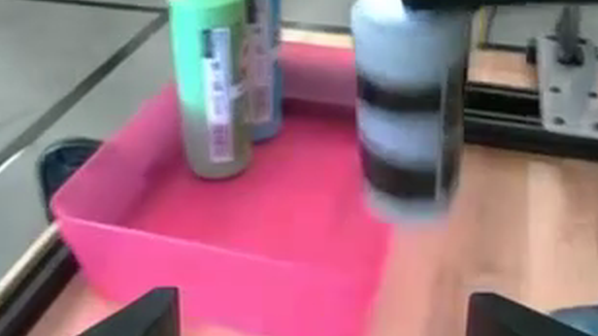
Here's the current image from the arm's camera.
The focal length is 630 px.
* **range to point column 175, row 121:** 465 millimetres
* **range to point column 171, row 307:** 97 millimetres
* **range to point column 532, row 230:** 431 millimetres
* **range to point column 575, row 257:** 409 millimetres
* **range to point column 571, row 181:** 476 millimetres
